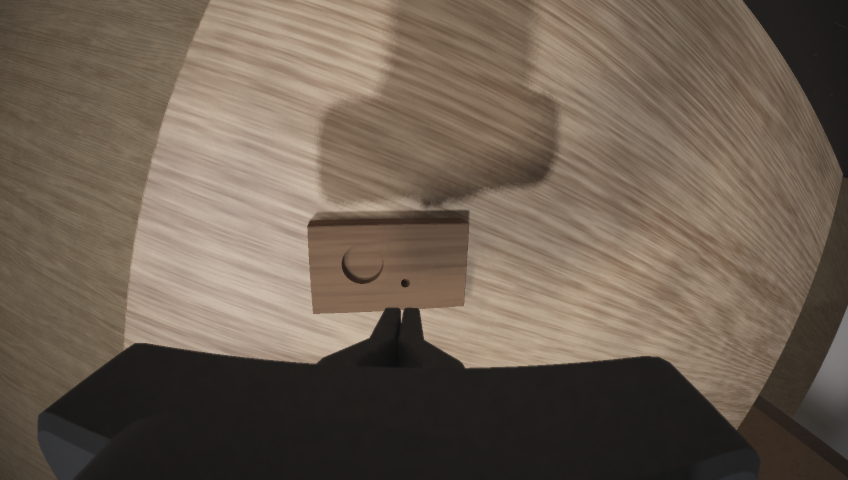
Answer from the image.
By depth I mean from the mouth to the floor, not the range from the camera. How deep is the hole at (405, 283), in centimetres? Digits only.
0.6
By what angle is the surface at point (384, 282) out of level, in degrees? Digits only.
0
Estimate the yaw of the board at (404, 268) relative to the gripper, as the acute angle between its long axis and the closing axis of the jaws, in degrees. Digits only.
2
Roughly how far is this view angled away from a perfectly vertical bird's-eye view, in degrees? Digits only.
19
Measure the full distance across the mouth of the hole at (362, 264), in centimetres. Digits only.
2.2
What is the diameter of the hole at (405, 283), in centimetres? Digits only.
0.5
